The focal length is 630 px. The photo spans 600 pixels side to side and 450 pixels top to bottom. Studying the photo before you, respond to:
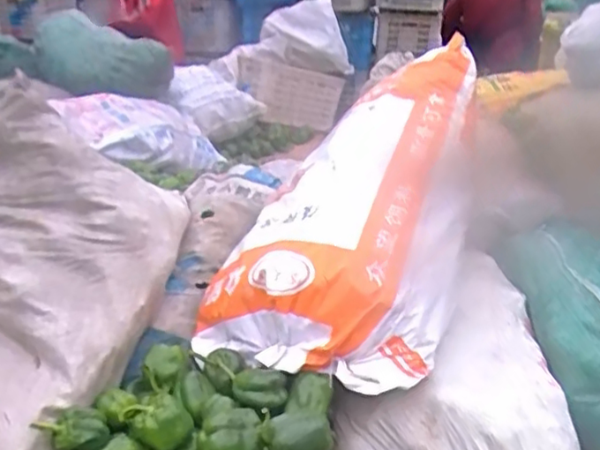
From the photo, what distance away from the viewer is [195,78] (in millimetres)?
2806

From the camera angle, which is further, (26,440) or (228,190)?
(228,190)

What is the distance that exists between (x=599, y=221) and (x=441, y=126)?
42.3cm

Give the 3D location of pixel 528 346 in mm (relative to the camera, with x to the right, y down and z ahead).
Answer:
(421, 224, 1160)

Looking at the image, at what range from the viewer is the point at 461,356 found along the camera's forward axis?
1065mm

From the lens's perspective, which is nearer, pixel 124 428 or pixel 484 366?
pixel 124 428

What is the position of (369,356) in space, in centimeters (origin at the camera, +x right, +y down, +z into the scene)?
(11.3, 21.5, 102.2)

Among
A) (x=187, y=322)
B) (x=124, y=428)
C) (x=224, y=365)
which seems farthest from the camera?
(x=187, y=322)

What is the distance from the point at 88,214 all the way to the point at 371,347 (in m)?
0.511

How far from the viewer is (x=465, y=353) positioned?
1072mm

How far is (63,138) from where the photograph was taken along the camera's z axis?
3.612 ft

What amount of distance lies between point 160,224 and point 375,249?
14.99 inches

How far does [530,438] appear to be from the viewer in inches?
37.40

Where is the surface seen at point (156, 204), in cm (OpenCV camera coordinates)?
(-26.2, -3.8, 114.6)

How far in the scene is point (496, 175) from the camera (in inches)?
56.43

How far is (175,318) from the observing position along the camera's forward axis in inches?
47.69

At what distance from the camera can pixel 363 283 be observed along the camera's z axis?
1016mm

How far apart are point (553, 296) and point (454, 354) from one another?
0.303 metres

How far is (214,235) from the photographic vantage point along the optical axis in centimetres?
137.3

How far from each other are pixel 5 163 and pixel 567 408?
1034 millimetres

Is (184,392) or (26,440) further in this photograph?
(184,392)

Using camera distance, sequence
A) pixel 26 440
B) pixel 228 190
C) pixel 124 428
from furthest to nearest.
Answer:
pixel 228 190 → pixel 124 428 → pixel 26 440

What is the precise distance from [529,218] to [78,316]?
0.971m
